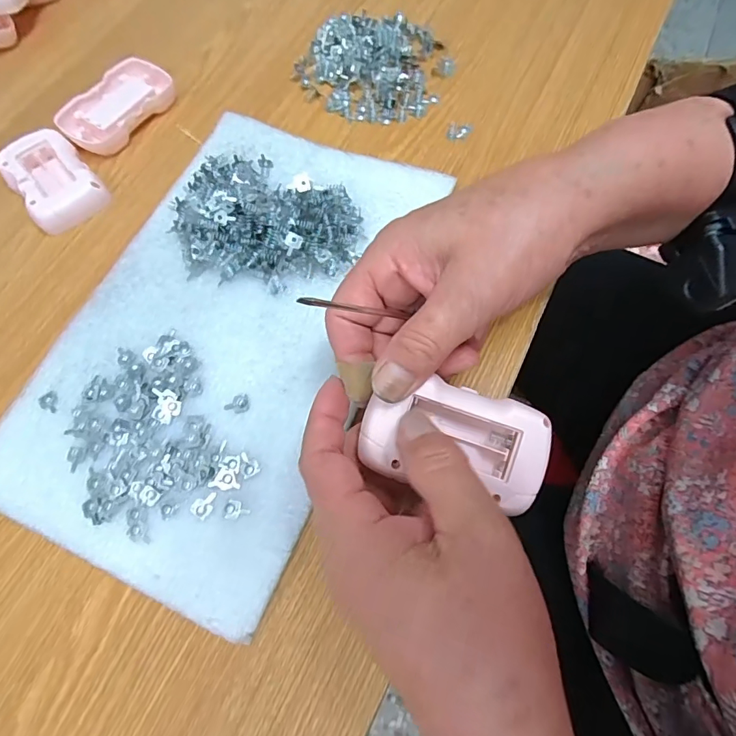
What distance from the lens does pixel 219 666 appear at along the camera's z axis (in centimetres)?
22.3

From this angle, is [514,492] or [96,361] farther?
[96,361]

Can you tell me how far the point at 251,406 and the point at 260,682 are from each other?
0.450ft

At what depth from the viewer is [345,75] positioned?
1.233 ft

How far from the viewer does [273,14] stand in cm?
42.8

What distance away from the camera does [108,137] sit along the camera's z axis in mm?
349

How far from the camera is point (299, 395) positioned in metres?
0.265

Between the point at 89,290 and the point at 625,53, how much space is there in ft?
1.514

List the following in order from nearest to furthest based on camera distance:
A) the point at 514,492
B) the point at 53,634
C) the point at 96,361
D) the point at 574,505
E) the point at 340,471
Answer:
the point at 340,471, the point at 514,492, the point at 53,634, the point at 96,361, the point at 574,505

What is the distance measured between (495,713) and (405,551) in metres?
0.053

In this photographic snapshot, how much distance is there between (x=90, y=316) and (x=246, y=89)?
23.7 cm

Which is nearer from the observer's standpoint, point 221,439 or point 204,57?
point 221,439

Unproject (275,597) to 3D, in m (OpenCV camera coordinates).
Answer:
(-0.047, 0.117, 0.234)

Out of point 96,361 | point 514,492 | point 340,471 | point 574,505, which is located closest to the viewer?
point 340,471

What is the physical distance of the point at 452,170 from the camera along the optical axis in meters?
0.344

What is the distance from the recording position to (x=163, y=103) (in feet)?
1.204

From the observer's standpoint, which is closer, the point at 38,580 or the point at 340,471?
the point at 340,471

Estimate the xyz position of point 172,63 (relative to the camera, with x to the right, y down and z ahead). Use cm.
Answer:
(-17.1, -26.6, 40.2)

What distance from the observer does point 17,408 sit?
0.272m

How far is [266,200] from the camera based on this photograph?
0.299 meters

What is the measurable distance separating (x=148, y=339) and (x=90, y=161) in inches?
6.86

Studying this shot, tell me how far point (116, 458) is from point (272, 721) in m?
0.154

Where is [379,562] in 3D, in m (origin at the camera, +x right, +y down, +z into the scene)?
(0.004, 0.067, 0.159)
